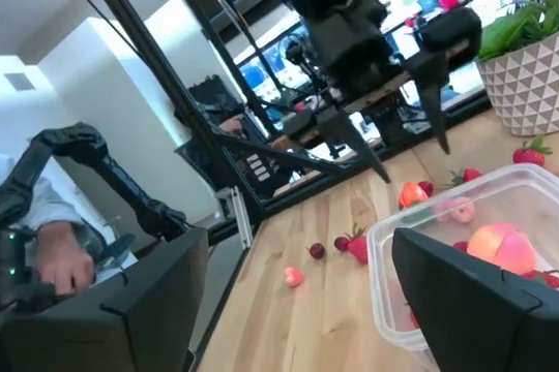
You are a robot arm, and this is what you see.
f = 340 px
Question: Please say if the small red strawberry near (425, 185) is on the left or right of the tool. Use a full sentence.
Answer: The lateral correction needed for the small red strawberry near (425, 185) is to the right.

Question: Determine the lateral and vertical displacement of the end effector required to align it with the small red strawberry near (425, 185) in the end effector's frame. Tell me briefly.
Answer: Go 208 mm to the right and 116 mm down.

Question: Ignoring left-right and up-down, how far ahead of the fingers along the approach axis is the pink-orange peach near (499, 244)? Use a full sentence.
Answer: Counting only the direction the gripper points, the pink-orange peach near (499, 244) is ahead of the jaw tips by 144 mm.

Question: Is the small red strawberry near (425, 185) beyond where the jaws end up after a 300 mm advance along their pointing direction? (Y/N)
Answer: Y

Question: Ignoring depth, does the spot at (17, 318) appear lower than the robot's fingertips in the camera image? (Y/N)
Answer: Y.

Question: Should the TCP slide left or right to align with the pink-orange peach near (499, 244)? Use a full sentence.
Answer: In the photo, the pink-orange peach near (499, 244) is found to the right of the gripper.

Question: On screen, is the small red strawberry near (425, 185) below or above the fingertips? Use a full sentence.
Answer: The small red strawberry near (425, 185) appears above the fingertips in the picture.

